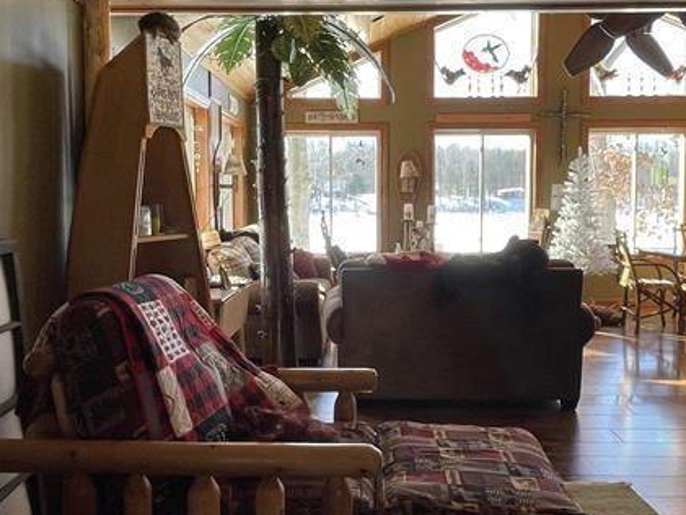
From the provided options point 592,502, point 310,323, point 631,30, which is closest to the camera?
point 592,502

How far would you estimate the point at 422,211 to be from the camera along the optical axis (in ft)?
30.7

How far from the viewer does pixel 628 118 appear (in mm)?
9052

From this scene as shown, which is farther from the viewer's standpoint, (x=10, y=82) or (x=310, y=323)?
(x=310, y=323)

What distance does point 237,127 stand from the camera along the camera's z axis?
27.7 feet

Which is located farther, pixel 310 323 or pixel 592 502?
pixel 310 323

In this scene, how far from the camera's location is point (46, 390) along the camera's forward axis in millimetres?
1862

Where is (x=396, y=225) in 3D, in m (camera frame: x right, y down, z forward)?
(0.69, -0.41, 9.43)

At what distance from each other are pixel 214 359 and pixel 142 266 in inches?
43.8

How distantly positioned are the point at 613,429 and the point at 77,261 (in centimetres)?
284

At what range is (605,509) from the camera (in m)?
2.90

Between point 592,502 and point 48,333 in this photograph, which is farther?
point 592,502

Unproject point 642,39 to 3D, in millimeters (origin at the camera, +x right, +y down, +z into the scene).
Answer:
(1874, -1361, 4562)

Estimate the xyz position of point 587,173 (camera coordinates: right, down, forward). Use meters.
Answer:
(2.96, -1.02, 8.89)

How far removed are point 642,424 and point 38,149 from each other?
3.29m

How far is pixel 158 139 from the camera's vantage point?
3132 millimetres

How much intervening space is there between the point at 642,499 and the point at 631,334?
4000mm

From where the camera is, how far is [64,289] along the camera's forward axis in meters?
2.87

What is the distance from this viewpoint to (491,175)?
9.35 metres

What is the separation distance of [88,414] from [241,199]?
21.9 ft

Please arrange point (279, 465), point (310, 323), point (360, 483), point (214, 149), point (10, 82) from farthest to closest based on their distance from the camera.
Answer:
point (214, 149) → point (310, 323) → point (10, 82) → point (360, 483) → point (279, 465)

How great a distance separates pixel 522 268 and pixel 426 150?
530cm

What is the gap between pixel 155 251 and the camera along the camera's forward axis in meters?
3.27
